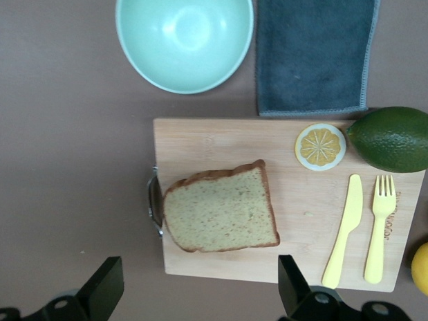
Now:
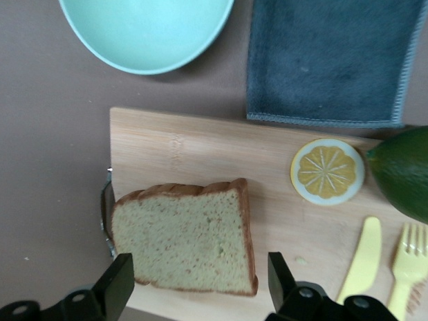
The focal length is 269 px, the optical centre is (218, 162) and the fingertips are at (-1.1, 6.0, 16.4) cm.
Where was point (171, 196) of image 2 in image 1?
[210, 179]
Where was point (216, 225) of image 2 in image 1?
[246, 196]
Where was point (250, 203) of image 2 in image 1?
[268, 177]
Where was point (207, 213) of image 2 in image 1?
[238, 188]
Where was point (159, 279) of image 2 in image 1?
[204, 245]
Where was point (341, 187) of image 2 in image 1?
[331, 156]
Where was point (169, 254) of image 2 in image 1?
[211, 224]
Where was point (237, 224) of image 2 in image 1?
[261, 193]
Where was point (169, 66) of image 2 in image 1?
[204, 87]
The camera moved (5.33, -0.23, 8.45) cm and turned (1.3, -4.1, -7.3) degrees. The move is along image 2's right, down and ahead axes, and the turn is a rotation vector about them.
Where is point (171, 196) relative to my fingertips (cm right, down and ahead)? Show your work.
In image 1: (210, 179)
Lens distortion: small
With the camera's turn undone = (210, 179) rotated by (-1.3, 4.1, 7.3) degrees = (227, 185)
Parallax in x = 227 − 171 = 56 px
Pixels from centre = 227 − 218 = 9 px
Depth = (focal length × move right − pixels from centre × move ahead) ÷ parallax = (269 × 5.33 − 9 × 8.45) ÷ 56 = (1433.77 − 76.05) ÷ 56 = 1357.72 ÷ 56 = 24.2 cm
Right of the camera = (x − centre x) × depth ÷ focal length = (171 − 218) × 24.2 ÷ 269 = -4.2 cm
Down from the camera = (y − centre y) × depth ÷ focal length = (196 − 162) × 24.2 ÷ 269 = 3.1 cm
From the fingertips = (right, down, depth) − fingertips = (-4.2, 3.1, 24.2) − (-1.1, 6.0, 16.4) = (-3.1, -2.9, 7.8) cm
Would closing now pinch that exact spot? no
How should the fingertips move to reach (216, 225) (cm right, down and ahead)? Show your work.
In image 1: (246, 196)
Lens distortion: small
With the camera's turn undone = (246, 196) rotated by (-1.3, 4.1, 7.3) degrees = (261, 207)
Parallax in x = 261 − 216 = 45 px
Pixels from centre = 261 − 218 = 43 px
Depth = (focal length × move right − pixels from centre × move ahead) ÷ parallax = (269 × 5.33 − 43 × 8.45) ÷ 45 = (1433.77 − 363.35) ÷ 45 = 1070.42 ÷ 45 = 23.8 cm
Right of the camera = (x − centre x) × depth ÷ focal length = (216 − 218) × 23.8 ÷ 269 = -0.2 cm
Down from the camera = (y − centre y) × depth ÷ focal length = (225 − 162) × 23.8 ÷ 269 = 5.6 cm
From the fingertips = (right, down, depth) − fingertips = (-0.2, 5.6, 23.8) − (-1.1, 6.0, 16.4) = (0.9, -0.4, 7.4) cm
Would closing now pinch that exact spot? no
